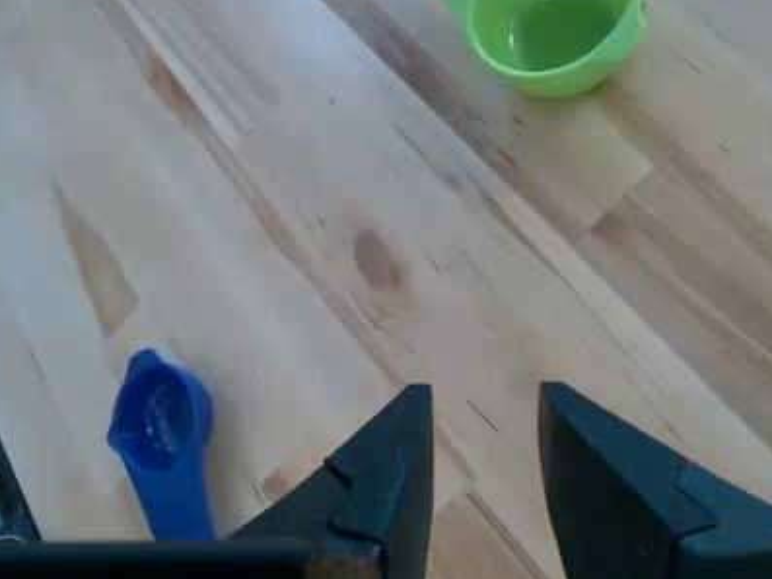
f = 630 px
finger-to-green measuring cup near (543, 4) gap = 0.21 m.
